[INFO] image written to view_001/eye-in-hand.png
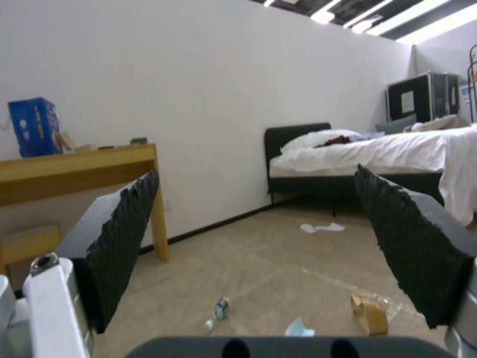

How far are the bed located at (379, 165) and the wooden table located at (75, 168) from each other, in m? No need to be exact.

around 2.5 m

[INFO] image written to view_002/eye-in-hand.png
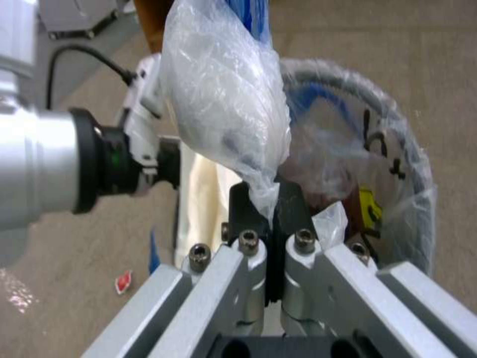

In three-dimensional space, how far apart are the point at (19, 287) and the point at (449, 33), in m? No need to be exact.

around 1.7 m

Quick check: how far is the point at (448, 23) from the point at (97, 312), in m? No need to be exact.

around 1.5 m

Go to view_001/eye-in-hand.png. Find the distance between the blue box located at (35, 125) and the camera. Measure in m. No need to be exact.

around 1.7 m

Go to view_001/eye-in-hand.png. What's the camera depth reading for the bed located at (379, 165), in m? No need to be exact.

around 2.1 m

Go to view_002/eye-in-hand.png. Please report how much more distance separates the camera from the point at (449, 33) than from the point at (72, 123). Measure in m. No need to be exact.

around 0.8 m

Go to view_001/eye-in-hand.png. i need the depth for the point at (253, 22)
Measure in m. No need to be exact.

around 3.3 m

